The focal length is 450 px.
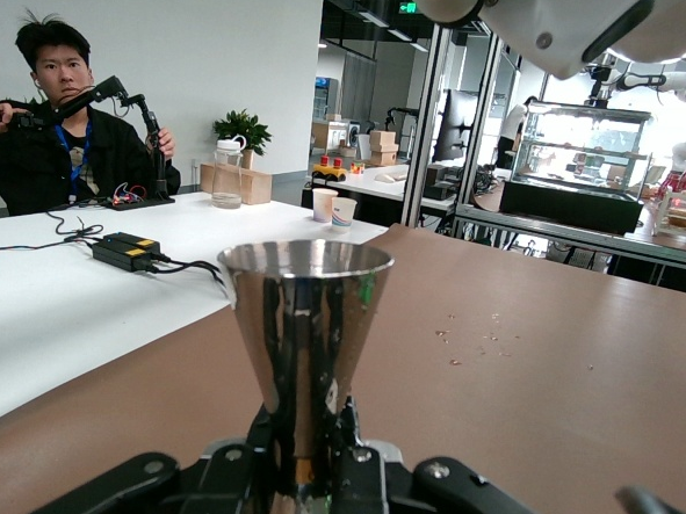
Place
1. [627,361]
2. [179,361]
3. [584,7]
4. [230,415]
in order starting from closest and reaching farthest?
[584,7] → [230,415] → [179,361] → [627,361]

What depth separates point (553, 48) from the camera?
305 millimetres

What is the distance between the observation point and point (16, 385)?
18.31 inches

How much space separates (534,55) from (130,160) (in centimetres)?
138.2

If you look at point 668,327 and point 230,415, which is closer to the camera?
point 230,415

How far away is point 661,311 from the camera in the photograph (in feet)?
2.976

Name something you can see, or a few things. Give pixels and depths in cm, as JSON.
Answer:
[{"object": "jigger", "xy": [308, 331], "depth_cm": 10.3}]

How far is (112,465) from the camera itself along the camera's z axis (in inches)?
14.63

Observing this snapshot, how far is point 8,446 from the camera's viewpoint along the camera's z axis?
37.3cm

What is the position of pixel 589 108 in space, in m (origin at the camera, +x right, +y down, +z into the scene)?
(0.997, -0.602, 1.837)

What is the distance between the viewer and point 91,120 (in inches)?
52.91

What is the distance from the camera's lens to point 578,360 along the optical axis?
0.666 m

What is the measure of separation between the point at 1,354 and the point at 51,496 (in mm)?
263

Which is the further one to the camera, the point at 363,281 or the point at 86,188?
the point at 86,188

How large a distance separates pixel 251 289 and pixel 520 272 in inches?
41.23

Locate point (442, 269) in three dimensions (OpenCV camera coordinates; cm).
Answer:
(22.1, 2.9, 100.1)

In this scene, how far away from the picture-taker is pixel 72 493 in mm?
98

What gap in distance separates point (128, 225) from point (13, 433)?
0.734m
